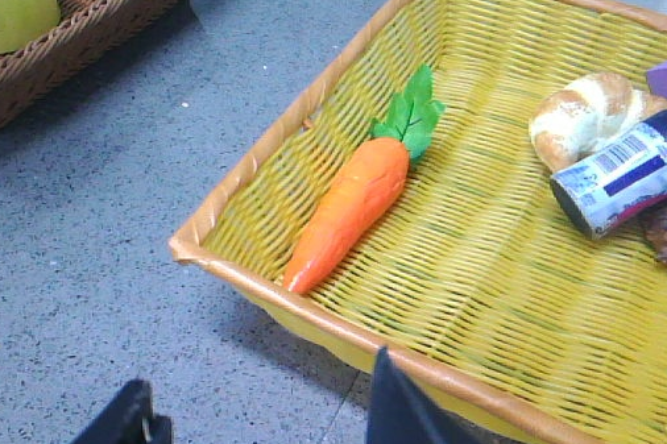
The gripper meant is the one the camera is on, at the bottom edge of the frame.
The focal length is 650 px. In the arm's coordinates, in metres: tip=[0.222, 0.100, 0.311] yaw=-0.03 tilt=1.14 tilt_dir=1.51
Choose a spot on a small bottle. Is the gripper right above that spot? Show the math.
Small bottle: at (630, 175)
Going straight down, the gripper lands: below the image
Offset right in the image ≈ 0.222 m
Offset up in the image ≈ 0.236 m
Image right, in the arm's axes = (cos(yaw), sin(yaw)) = (cos(-0.03), sin(-0.03)) = (1.000, -0.030)
Image up, in the arm's axes = (-sin(yaw), cos(yaw)) = (0.030, 1.000)
Move = offset right × image right + offset up × image up = 0.222 × (1.000, -0.030) + 0.236 × (0.030, 1.000) = (0.229, 0.229) m
Target = tip + move = (0.222, 0.100) + (0.229, 0.229) = (0.451, 0.329) m
Distance to move = √(0.229² + 0.229²) = 0.324 m
Lined up (within 0.02 m)? 0.324 ≥ 0.02, so no
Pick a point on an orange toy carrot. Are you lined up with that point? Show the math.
Orange toy carrot: at (369, 181)
Going straight down, the gripper lands: below the image
Offset right in the image ≈ 0.073 m
Offset up in the image ≈ 0.244 m
Image right, in the arm's axes = (cos(yaw), sin(yaw)) = (cos(-0.03), sin(-0.03)) = (1.000, -0.030)
Image up, in the arm's axes = (-sin(yaw), cos(yaw)) = (0.030, 1.000)
Move = offset right × image right + offset up × image up = 0.073 × (1.000, -0.030) + 0.244 × (0.030, 1.000) = (0.080, 0.242) m
Target = tip + move = (0.222, 0.100) + (0.080, 0.242) = (0.302, 0.342) m
Distance to move = √(0.080² + 0.242²) = 0.255 m
Lined up (within 0.02 m)? 0.255 ≥ 0.02, so no
